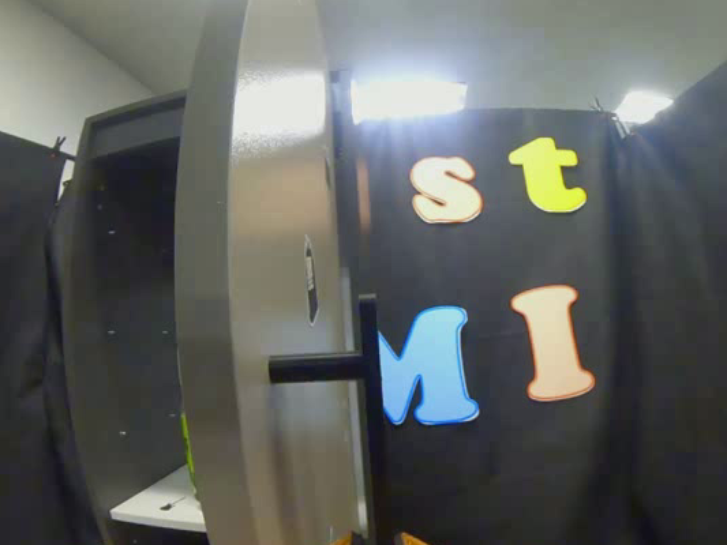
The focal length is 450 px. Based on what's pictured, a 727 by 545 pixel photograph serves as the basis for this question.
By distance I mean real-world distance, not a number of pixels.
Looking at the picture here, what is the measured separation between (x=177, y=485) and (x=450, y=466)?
24.08 inches

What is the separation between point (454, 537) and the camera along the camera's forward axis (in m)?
0.801

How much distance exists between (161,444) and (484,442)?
69.2 cm

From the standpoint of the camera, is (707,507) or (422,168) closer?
(707,507)

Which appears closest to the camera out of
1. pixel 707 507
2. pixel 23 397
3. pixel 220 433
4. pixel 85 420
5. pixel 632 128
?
pixel 220 433

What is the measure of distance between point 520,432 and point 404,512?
34.0cm

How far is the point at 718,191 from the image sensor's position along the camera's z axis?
0.730 m

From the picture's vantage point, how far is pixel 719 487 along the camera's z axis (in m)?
0.551

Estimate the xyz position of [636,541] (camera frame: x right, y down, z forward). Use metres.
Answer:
(0.691, 0.721, 0.725)

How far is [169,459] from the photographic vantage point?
1.745 ft

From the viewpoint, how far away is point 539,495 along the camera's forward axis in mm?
818

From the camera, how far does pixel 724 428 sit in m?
0.597

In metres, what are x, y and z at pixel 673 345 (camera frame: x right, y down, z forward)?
(0.707, 0.156, 0.804)

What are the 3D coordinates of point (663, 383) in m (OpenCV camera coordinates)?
(0.691, 0.257, 0.800)

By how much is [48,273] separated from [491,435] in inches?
45.68

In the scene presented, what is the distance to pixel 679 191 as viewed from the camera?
85.4 cm

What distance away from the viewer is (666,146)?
35.85 inches

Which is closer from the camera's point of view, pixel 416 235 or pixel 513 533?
pixel 513 533

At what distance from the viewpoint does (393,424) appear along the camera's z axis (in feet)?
3.071

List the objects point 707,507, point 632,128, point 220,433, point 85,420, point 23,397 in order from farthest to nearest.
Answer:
point 632,128
point 23,397
point 707,507
point 85,420
point 220,433

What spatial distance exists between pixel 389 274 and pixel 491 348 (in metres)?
0.335

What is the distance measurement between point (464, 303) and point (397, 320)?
0.566ft

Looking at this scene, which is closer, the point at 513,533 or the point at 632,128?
the point at 513,533
